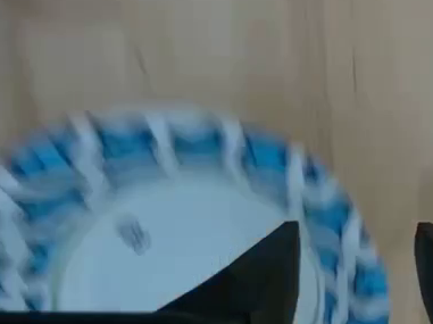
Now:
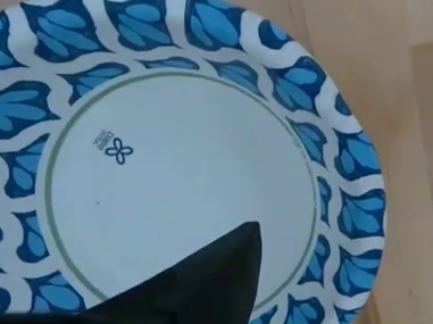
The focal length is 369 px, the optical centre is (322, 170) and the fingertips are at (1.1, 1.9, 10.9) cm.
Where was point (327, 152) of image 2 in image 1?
[341, 272]
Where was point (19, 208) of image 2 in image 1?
[29, 292]
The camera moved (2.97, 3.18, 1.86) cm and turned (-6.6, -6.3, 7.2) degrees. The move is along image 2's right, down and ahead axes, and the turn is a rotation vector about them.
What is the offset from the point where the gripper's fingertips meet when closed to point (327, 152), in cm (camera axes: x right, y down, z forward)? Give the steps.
Same point in image 1: (341, 272)
Lens distortion: small
Corrected for the turn = (341, 272) rotated by (6.6, 6.3, -7.2) degrees = (391, 223)
Parallax in y = 223 − 152 = 71 px
Pixels from centre = 223 − 170 = 53 px
Depth = (focal length × move down − pixels from centre × move ahead) / parallax = (369 × 3.18 − 53 × 1.86) / 71 = (1173.42 − 98.58) / 71 = 1074.84 / 71 = 15.1 cm
Right of the camera = (x − centre x) × depth / focal length = (327 − 322) × 15.1 / 369 = 0.2 cm
Down from the camera = (y − centre y) × depth / focal length = (152 − 170) × 15.1 / 369 = -0.7 cm
Offset = (right, down, depth) − fingertips = (0.2, -0.7, 15.1) − (1.1, 1.9, 10.9) = (-0.9, -2.6, 4.2) cm
Would closing now pinch that exact spot? no
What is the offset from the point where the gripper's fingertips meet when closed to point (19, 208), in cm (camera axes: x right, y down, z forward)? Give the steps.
Same point in image 1: (29, 292)
Lens distortion: small
Corrected for the turn = (29, 292) rotated by (6.6, 6.3, -7.2) degrees = (111, 269)
Parallax in x = 111 − 19 = 92 px
Pixels from centre = 111 − 322 = -211 px
Depth = (focal length × move right − pixels from centre × move ahead) / parallax = (369 × 2.97 − (-211) × 1.86) / 92 = (1095.93 − (-392.46)) / 92 = 1488.39 / 92 = 16.2 cm
Right of the camera ≈ -13.5 cm
Down from the camera ≈ 1.7 cm
Offset = (right, down, depth) − fingertips = (-13.5, 1.7, 16.2) − (1.1, 1.9, 10.9) = (-14.6, -0.2, 5.3) cm
Would closing now pinch that exact spot? no
